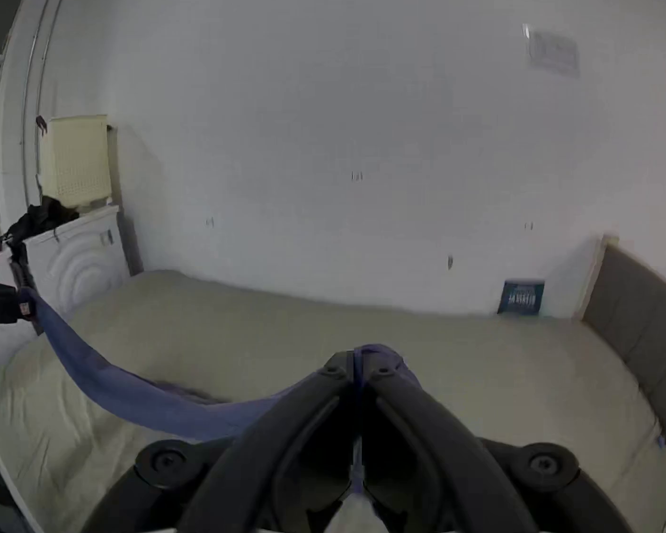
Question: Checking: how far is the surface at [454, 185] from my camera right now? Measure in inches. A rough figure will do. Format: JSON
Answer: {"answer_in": 31}

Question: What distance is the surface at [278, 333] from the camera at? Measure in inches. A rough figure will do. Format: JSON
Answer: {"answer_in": 33}

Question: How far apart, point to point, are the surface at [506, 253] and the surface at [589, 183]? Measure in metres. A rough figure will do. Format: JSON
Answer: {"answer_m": 0.43}

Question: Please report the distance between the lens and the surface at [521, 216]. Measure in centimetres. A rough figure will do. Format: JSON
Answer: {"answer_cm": 75}

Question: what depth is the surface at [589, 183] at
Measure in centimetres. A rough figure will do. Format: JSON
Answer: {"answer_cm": 62}

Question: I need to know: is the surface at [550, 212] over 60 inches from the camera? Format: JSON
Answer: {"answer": false}

